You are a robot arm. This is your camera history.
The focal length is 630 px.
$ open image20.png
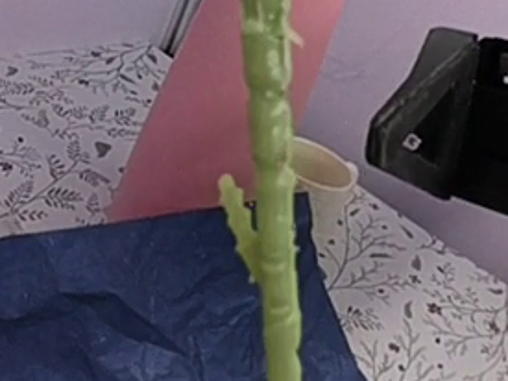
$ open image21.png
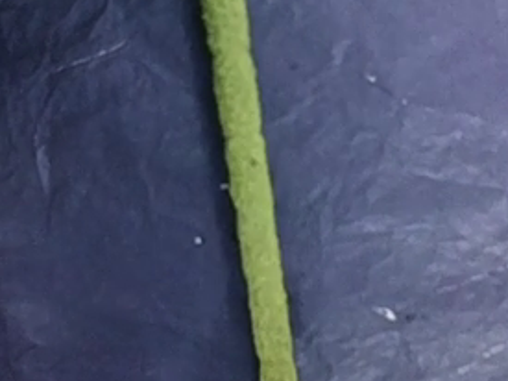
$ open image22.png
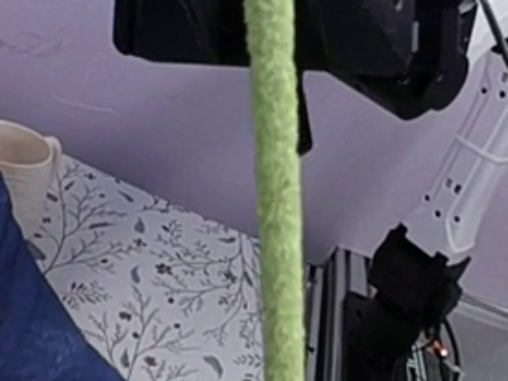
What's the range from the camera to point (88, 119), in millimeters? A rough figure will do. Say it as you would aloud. Eight hundred twenty-six millimetres
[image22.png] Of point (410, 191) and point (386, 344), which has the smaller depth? Point (386, 344)
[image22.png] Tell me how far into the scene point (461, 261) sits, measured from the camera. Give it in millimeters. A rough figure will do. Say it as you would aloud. Five hundred fifty-four millimetres
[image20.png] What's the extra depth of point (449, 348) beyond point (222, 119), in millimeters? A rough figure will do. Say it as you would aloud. One hundred fifty-three millimetres
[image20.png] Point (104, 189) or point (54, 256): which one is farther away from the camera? Point (104, 189)
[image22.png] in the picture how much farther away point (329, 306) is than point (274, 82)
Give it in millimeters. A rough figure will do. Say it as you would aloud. Six hundred eighteen millimetres
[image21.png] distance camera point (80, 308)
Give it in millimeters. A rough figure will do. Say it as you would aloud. One hundred eight millimetres
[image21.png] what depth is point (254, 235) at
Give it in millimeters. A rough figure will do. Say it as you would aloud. One hundred eight millimetres
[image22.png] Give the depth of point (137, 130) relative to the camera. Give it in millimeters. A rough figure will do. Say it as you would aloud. Eight hundred twenty-one millimetres
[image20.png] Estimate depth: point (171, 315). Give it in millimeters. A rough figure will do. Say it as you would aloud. Four hundred forty-six millimetres
